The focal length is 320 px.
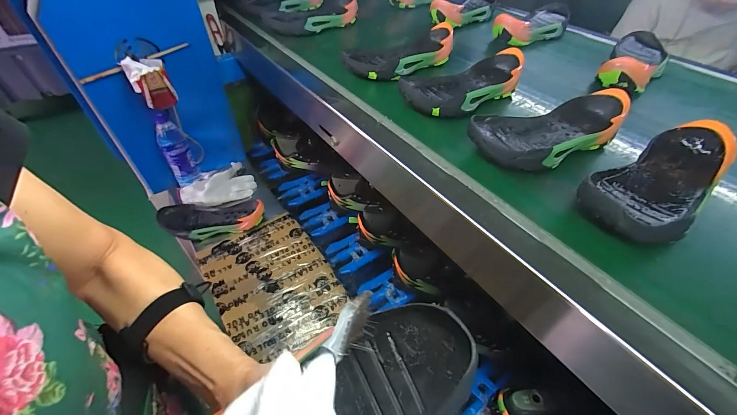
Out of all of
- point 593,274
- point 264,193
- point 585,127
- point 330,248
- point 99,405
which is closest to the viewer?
point 99,405

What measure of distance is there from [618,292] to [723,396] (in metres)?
0.09

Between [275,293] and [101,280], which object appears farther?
[275,293]

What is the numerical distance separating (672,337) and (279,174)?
0.94 metres

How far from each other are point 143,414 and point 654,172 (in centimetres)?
59.6

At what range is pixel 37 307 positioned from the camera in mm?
179

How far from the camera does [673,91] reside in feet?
1.86

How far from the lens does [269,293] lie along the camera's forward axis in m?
0.69

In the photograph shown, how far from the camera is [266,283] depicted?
2.307 ft

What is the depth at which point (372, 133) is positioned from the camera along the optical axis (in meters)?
0.45

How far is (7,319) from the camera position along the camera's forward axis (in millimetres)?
161

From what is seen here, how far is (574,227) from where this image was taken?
1.122 feet

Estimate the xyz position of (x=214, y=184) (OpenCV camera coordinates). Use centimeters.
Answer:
(-42.2, -6.2, 87.7)

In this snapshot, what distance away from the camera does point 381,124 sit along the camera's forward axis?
463 millimetres

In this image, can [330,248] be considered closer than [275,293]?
No

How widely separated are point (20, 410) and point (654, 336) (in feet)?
1.33

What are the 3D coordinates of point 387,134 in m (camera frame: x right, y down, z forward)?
(0.026, -0.102, 0.448)

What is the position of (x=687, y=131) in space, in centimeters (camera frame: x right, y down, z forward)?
(38.9, -9.2, 39.0)

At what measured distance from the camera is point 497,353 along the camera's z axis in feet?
1.95

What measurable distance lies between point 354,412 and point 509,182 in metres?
0.31

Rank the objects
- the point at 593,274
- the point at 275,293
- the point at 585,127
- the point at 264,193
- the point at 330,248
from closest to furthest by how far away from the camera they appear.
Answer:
the point at 593,274, the point at 585,127, the point at 275,293, the point at 330,248, the point at 264,193

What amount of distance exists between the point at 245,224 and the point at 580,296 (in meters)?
0.70

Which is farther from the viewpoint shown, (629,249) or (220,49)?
(220,49)
